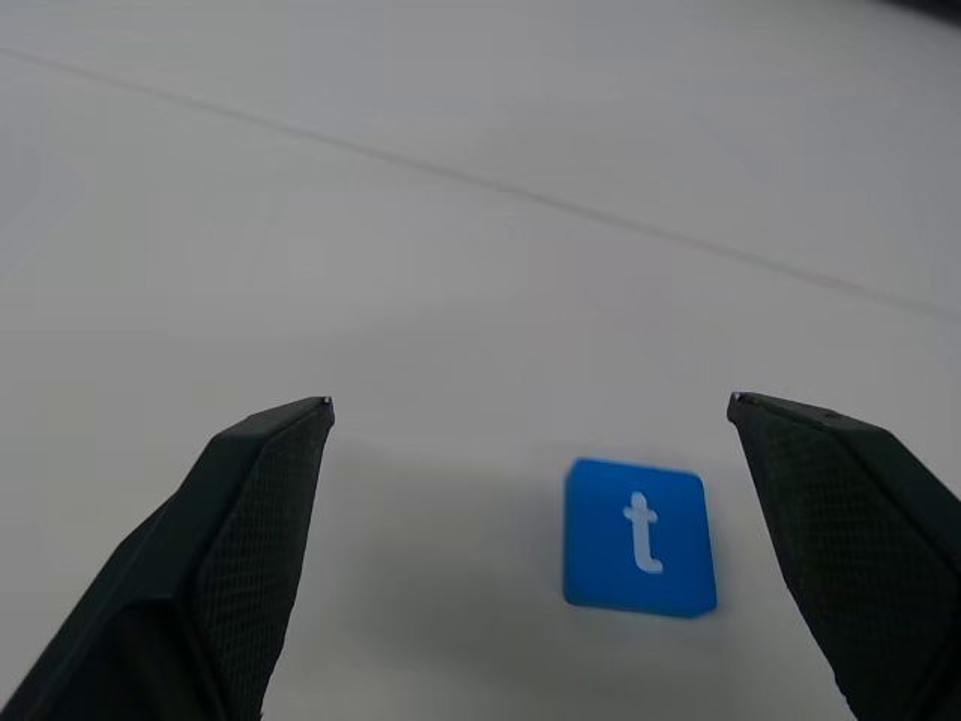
Q: Quick one: is the blue block @ (x=635, y=518) under 1.5 cm wide?
A: No
